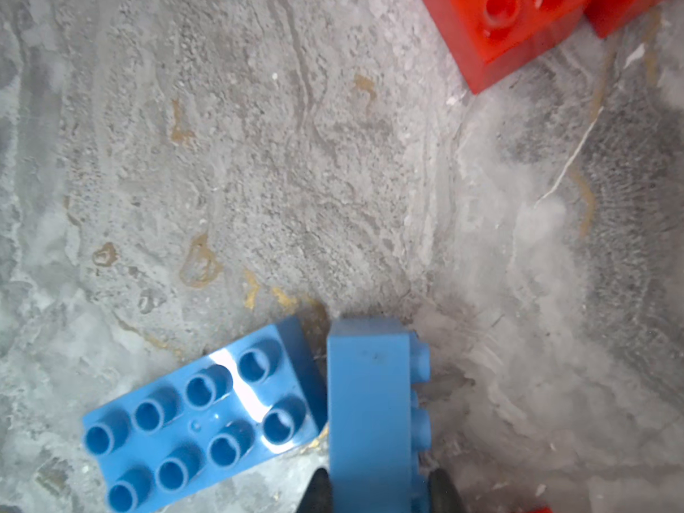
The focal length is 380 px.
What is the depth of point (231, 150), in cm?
12.3
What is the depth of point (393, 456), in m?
0.086
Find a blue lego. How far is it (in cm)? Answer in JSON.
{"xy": [377, 356], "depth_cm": 8.7}
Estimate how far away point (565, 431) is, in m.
0.114
